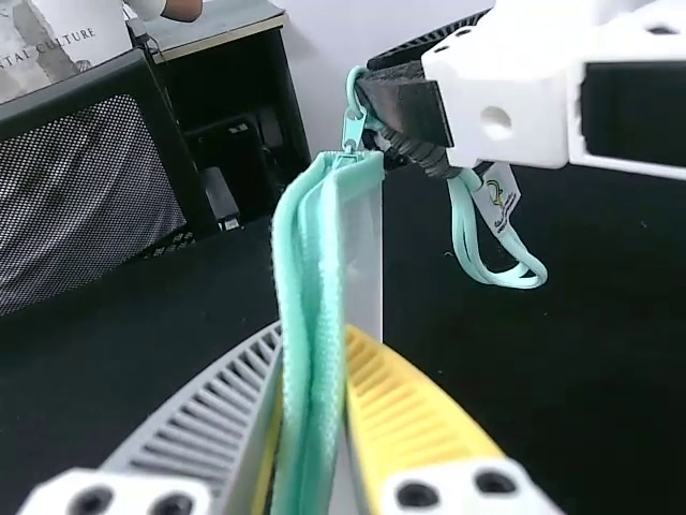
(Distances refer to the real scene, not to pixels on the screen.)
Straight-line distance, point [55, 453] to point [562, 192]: forty-six centimetres.
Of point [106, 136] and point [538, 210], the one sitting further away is point [106, 136].
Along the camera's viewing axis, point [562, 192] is forty-four centimetres out.
